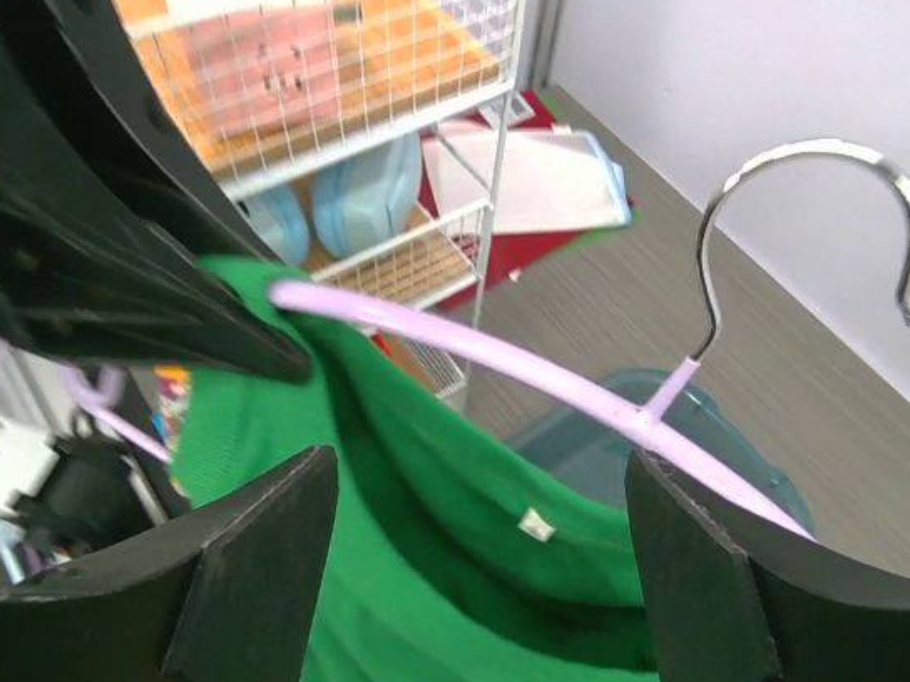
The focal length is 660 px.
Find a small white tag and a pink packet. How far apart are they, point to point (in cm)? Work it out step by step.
Small white tag: pixel (532, 524), depth ≈ 23.0 cm
Pink packet: pixel (265, 62), depth ≈ 26.1 cm
Gap across the image ≈ 20.7 cm
Depth gap = 26.1 - 23.0 = 3.1 cm
Distance = √(gap across the image² + depth gap²) = √(20.7² + 3.1²) = 20.9 cm
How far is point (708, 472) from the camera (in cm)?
17.1
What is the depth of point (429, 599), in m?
0.21
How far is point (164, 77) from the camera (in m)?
0.25
